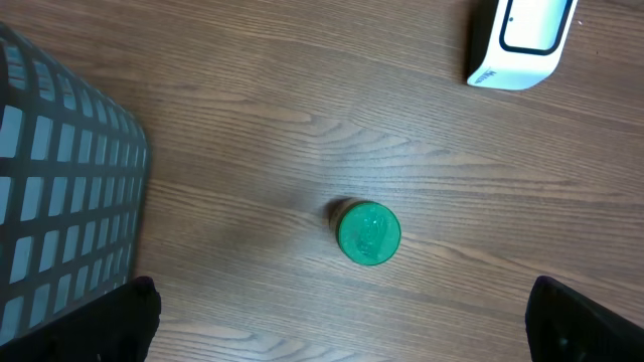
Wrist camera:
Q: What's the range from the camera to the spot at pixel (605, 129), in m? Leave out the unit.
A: 0.446
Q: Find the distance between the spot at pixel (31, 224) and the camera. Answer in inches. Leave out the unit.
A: 7.5
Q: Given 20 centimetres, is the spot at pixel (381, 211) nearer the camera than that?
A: No
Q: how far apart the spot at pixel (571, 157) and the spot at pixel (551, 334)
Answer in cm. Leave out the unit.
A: 46.2
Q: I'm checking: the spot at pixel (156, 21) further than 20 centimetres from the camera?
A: Yes
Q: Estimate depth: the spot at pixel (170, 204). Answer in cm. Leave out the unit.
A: 40.2
